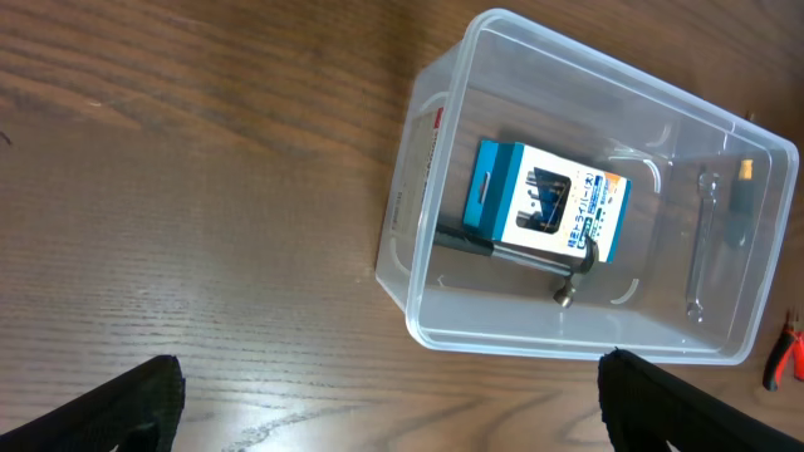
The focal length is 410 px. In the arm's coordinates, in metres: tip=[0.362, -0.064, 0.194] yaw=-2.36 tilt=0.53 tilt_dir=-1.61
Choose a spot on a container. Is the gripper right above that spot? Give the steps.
Container: at (520, 86)
Going straight down, the gripper lands at: (288, 246)
Offset right in the image: about 0.172 m
Offset up in the image: about 0.119 m
Image right, in the arm's axes = (cos(yaw), sin(yaw)) = (cos(-2.36), sin(-2.36)) = (-0.710, -0.704)
Image up, in the arm's axes = (-sin(yaw), cos(yaw)) = (0.704, -0.710)
Move = offset right * image right + offset up * image up = 0.172 * (-0.710, -0.704) + 0.119 * (0.704, -0.710) = (-0.038, -0.206) m
Goal = tip + move = (0.362, -0.064) + (-0.038, -0.206) = (0.324, -0.270) m
Length of the move = sqrt((-0.038)^2 + (-0.206)^2) = 0.209 m
Lined up (within 0.02 m)? 0.209 >= 0.02, so no
